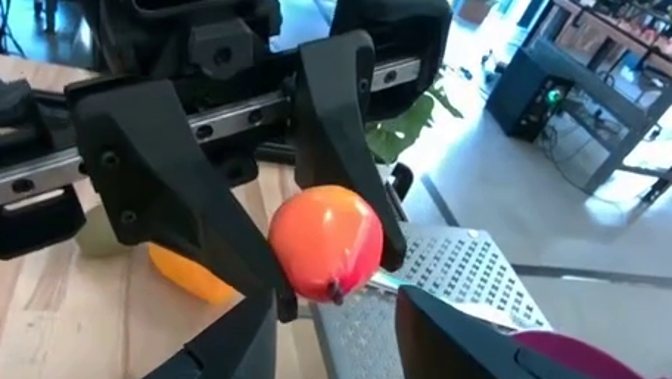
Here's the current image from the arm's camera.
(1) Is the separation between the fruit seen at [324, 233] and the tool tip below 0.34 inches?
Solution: no
